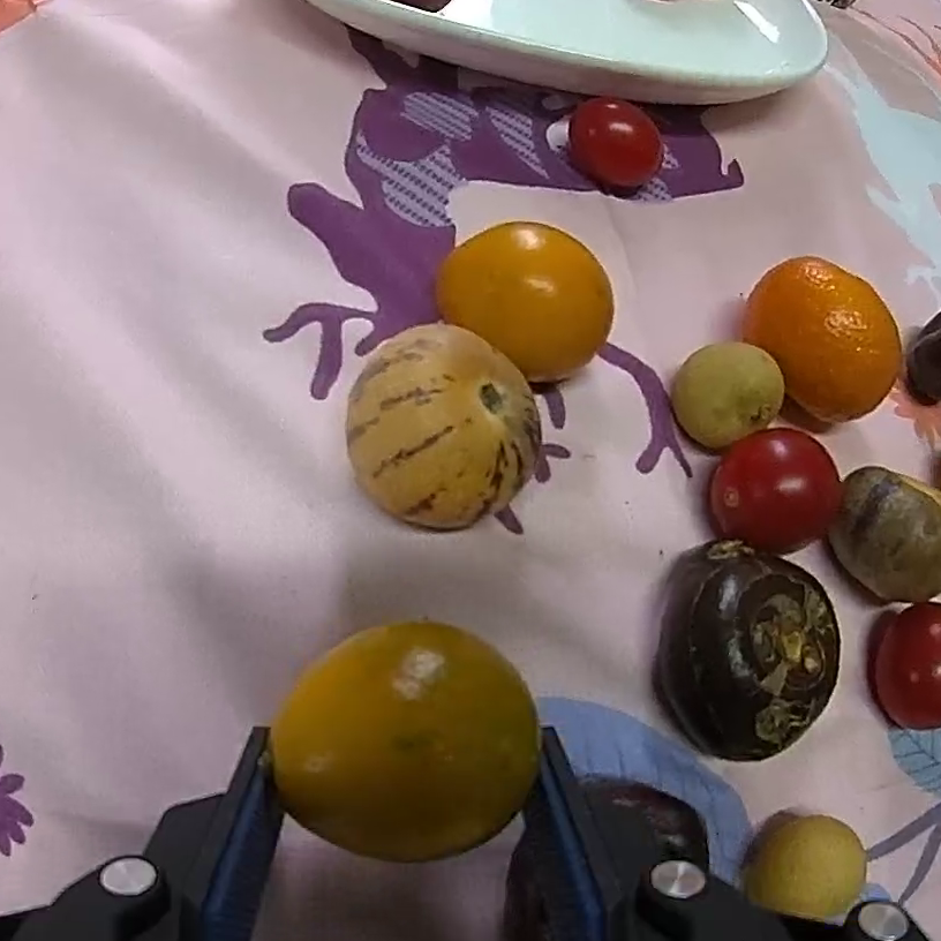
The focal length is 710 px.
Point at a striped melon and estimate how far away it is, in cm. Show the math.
Pixel: (442, 412)
Edge pixels: (362, 370), (518, 489)
Span in the image = √((518 − 362)² + (489 − 370)²) = 196 px
Real span ≈ 3.9 cm
Depth = focal length × real span / span in the image = 710 × 3.9 / 196 = 14.1 cm
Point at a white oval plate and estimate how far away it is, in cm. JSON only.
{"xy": [544, 10], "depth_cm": 22.1}
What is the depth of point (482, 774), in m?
0.094
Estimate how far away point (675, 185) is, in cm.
19.9
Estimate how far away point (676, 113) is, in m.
0.211
